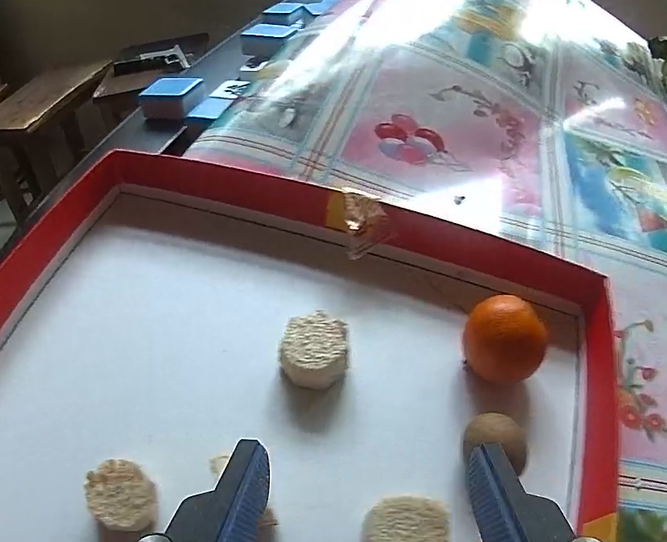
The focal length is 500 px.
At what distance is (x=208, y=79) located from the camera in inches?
14.88

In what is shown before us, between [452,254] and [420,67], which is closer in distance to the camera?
[452,254]

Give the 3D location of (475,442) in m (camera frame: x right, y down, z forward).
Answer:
(0.049, 0.058, 0.158)

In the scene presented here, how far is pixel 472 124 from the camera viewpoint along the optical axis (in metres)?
0.327

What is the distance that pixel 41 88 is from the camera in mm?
1112

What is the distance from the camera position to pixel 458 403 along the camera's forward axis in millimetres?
185

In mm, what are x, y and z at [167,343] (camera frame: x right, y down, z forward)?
(-70, 29, 198)

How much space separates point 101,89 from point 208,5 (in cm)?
44.8

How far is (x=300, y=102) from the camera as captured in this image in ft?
1.008

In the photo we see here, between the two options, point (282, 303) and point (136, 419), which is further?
point (282, 303)

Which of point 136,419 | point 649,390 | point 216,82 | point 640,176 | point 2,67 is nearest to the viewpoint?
point 136,419

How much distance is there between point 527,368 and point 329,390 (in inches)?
3.01

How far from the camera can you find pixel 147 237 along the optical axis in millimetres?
241

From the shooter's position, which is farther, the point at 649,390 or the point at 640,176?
the point at 640,176

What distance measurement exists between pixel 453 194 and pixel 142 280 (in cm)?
18.1

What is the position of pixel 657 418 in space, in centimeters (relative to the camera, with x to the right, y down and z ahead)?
(14.7, 6.3, 18.3)

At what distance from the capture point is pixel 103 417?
0.173m

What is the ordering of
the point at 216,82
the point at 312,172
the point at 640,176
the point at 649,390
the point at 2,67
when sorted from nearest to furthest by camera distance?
the point at 649,390 < the point at 312,172 < the point at 640,176 < the point at 216,82 < the point at 2,67

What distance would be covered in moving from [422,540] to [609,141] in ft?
1.134

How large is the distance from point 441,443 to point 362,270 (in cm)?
9.0

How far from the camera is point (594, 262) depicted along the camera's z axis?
0.823ft

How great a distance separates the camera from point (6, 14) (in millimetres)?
1336

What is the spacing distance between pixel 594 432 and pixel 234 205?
197 mm
